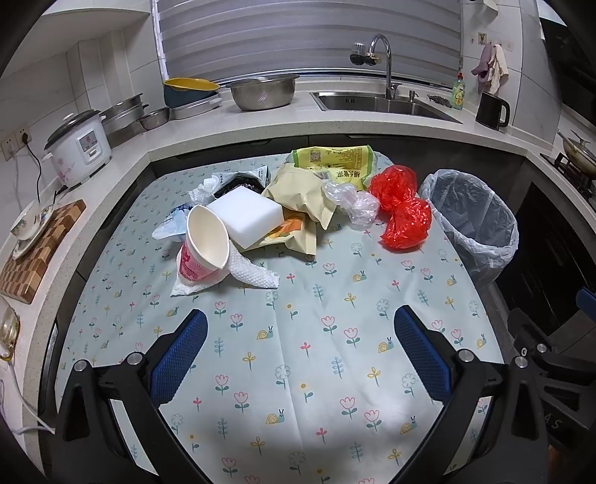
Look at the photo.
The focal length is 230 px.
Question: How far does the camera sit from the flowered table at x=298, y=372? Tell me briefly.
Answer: 211 mm or so.

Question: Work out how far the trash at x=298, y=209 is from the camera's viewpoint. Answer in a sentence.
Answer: It's 309 mm away.

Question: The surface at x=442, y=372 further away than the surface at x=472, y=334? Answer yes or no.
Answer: No

